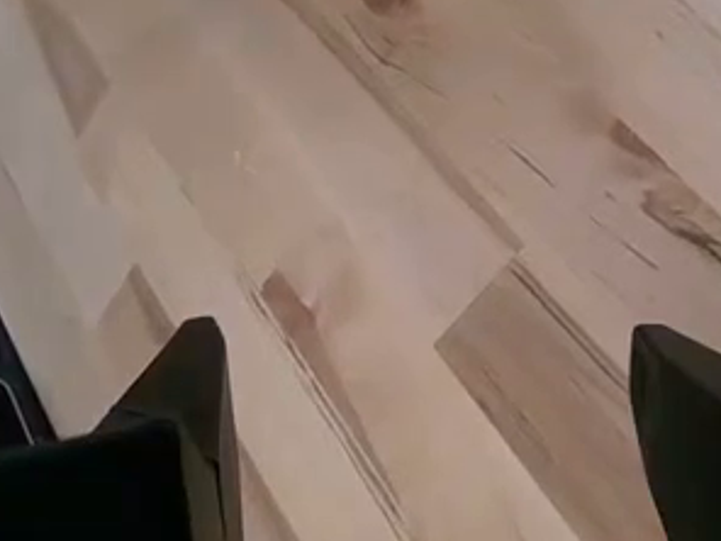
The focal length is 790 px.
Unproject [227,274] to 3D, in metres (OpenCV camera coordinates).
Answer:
(-0.048, 0.001, 0.302)

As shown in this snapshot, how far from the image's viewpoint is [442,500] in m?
0.242

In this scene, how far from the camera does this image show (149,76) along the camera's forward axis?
33.1 centimetres

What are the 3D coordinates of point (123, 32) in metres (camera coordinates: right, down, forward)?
(-0.100, -0.101, 0.342)

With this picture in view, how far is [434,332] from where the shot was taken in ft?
0.795

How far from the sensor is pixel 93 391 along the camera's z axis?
14.00 inches

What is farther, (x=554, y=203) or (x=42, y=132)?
(x=42, y=132)

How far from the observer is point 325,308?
10.66 inches

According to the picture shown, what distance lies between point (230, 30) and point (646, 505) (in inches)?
8.60

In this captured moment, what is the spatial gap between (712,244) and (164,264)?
213 mm

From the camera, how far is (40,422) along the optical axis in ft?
1.227

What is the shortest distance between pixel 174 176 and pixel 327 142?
8.1 cm

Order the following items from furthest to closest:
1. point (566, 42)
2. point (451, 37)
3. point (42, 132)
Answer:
point (42, 132)
point (451, 37)
point (566, 42)

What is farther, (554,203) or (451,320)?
(451,320)

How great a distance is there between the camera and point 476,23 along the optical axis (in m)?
0.232

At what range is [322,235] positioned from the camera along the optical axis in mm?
271

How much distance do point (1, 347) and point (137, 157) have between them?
0.131m

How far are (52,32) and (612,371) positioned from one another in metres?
0.303

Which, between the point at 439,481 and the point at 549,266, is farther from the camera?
the point at 439,481

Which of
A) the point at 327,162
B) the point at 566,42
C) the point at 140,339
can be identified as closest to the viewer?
the point at 566,42

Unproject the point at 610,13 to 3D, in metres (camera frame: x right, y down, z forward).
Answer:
(0.068, -0.070, 0.204)

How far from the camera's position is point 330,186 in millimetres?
269

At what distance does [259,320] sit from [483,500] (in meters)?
0.105
